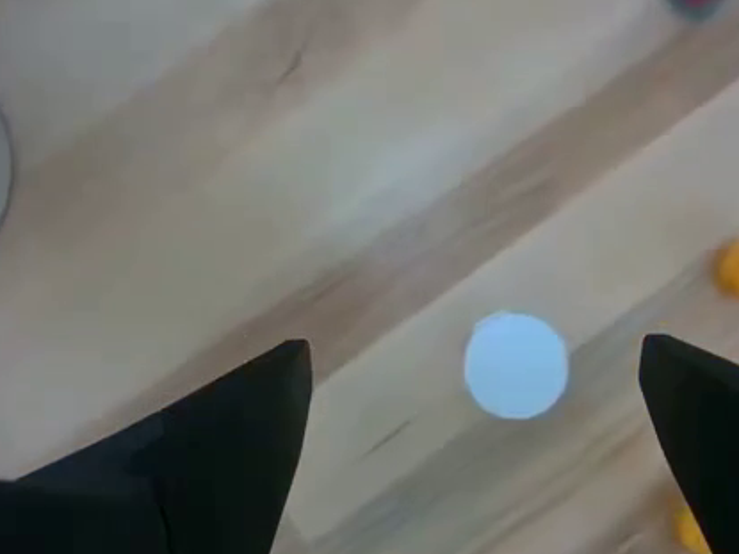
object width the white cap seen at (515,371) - 2.8 cm
